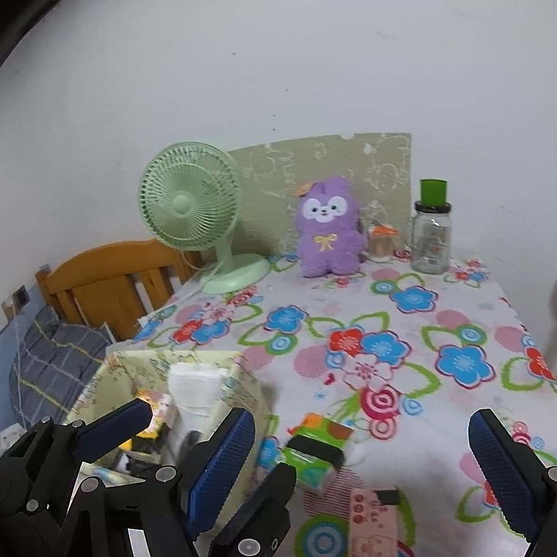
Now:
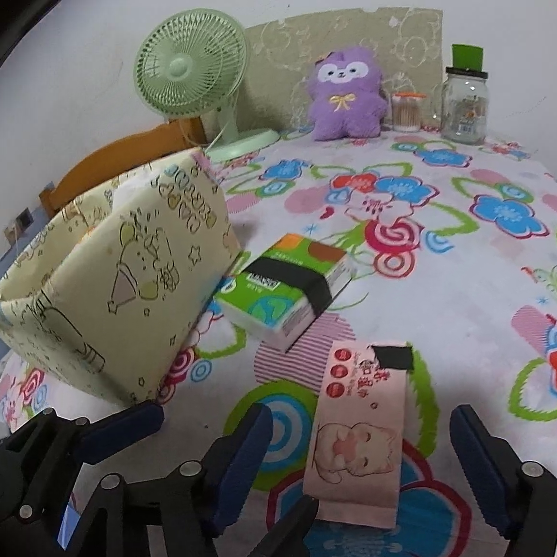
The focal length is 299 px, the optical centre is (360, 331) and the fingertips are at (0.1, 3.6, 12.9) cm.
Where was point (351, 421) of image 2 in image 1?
[369, 534]
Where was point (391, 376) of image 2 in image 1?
[388, 509]
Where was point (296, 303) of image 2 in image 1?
[327, 470]
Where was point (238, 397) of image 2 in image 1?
[299, 526]
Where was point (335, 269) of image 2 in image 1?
[346, 442]
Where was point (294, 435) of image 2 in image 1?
[337, 544]
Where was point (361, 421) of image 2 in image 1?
[374, 534]
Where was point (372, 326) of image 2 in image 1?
[374, 478]
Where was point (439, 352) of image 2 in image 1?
[414, 489]
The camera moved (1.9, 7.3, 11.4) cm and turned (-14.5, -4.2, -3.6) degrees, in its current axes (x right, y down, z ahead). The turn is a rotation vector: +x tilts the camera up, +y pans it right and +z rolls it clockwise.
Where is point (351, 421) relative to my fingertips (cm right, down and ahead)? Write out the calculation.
Same point in image 1: (369, 534)
Lens distortion: too large to triangulate
Depth ≈ 12.8 cm
Right of the camera = (x - centre x) * depth / focal length = (351 - 360) * 12.8 / 299 = -0.4 cm
Down from the camera = (y - centre y) * depth / focal length = (421 - 331) * 12.8 / 299 = 3.9 cm
From the fingertips = (right, down, depth) - fingertips = (-0.4, 3.9, 12.8) - (0.1, 3.6, 12.9) = (-0.5, 0.3, -0.1) cm
Is that point where the fingertips would close? yes
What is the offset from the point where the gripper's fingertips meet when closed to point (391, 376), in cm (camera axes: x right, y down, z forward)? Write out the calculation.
Same point in image 1: (388, 509)
Lens distortion: too large to triangulate
Depth ≈ 14.1 cm
Right of the camera = (x - centre x) * depth / focal length = (391 - 360) * 14.1 / 299 = 1.5 cm
Down from the camera = (y - centre y) * depth / focal length = (376 - 331) * 14.1 / 299 = 2.1 cm
From the fingertips = (right, down, depth) - fingertips = (1.5, 2.1, 14.1) - (0.1, 3.6, 12.9) = (1.4, -1.5, 1.2) cm
Is that point where the fingertips would close? no
